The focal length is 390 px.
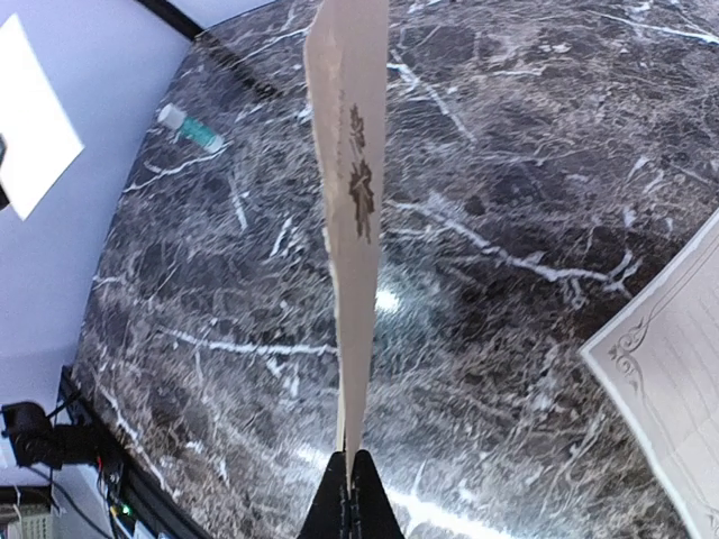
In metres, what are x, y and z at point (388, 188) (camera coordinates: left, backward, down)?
(-0.032, -0.312, -0.068)

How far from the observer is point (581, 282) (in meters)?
0.22

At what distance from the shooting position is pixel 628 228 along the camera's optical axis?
0.21 meters

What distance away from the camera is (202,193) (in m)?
0.45

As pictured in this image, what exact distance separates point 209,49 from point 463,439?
0.68m

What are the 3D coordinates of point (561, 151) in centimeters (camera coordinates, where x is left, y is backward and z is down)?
(-15.7, -24.7, -8.8)

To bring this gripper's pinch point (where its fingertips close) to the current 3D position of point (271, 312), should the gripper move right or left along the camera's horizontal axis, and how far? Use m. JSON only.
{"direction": "left", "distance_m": 0.071}

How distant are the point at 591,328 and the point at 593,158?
12.2 centimetres

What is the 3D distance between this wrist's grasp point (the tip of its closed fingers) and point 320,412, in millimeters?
209

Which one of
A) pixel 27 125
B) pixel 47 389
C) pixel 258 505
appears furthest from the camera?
pixel 47 389

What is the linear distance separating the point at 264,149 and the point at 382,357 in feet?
0.87

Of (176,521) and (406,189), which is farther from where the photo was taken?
(176,521)

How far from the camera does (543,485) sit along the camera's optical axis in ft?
0.65

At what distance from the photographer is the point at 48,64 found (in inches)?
17.77

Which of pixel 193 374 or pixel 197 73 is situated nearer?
pixel 193 374

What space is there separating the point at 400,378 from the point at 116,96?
0.69m

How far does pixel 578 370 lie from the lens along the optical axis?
0.21 meters

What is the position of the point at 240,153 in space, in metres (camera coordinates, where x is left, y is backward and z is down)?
(0.127, -0.428, -0.138)

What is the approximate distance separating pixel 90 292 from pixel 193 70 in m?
0.43

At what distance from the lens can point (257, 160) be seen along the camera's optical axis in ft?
1.34

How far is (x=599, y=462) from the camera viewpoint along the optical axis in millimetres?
185

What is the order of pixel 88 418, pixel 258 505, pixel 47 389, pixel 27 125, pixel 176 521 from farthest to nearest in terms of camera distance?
pixel 47 389 → pixel 88 418 → pixel 176 521 → pixel 258 505 → pixel 27 125

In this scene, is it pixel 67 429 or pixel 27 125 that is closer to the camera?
pixel 27 125

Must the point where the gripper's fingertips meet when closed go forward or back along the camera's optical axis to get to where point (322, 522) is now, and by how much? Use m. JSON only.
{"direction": "back", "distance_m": 0.032}

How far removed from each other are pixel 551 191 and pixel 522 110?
2.97 inches

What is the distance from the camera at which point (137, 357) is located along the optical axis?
44.1 cm

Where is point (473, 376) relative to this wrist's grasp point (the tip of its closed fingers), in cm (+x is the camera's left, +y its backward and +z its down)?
(-8.3, -14.9, 1.9)
